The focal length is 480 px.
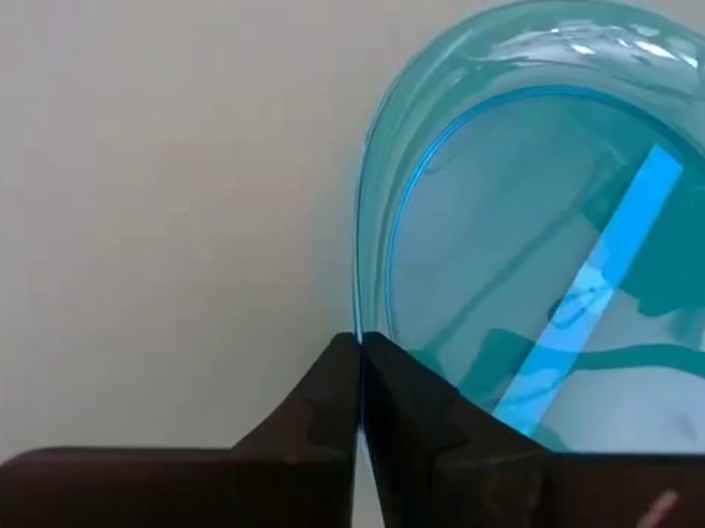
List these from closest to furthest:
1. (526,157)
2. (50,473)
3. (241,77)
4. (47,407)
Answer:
(50,473) → (47,407) → (241,77) → (526,157)

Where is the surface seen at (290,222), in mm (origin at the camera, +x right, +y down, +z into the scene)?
(-15, -10, 114)

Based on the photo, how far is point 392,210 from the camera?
0.126 meters

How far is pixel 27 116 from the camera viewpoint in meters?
0.101

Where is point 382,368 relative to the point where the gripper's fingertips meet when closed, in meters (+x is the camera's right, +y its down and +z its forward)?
(0.005, -0.002, -0.025)

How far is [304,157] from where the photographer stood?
4.62 inches

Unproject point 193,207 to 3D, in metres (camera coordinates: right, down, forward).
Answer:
(-0.037, -0.013, 0.108)

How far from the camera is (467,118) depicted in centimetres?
13.5

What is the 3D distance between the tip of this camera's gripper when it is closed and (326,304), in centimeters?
1.3

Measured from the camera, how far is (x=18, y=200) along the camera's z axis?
98 millimetres

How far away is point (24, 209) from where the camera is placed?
0.322 ft

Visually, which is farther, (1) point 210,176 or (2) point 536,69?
(2) point 536,69

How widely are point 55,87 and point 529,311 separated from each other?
13.1 cm

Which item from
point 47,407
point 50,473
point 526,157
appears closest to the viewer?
point 50,473

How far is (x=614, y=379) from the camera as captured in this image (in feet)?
0.452

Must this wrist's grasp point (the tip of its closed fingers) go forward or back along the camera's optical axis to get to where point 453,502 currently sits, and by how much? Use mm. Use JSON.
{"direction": "back", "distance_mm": 55}

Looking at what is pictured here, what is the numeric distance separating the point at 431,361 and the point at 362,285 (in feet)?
0.088

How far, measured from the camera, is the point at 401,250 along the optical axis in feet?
0.412

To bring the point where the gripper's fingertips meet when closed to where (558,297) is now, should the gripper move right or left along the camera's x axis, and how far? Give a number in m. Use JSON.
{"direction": "right", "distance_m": 0.056}

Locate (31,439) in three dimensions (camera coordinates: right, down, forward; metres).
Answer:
(-0.067, 0.037, 0.093)

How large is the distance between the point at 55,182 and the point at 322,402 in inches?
3.13

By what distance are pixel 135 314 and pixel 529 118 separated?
11.8cm

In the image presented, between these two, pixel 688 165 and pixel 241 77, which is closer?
pixel 241 77

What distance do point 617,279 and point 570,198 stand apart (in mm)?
27

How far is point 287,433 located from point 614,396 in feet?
0.369

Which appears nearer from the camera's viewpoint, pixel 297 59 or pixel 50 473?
pixel 50 473

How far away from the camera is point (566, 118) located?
0.143 meters
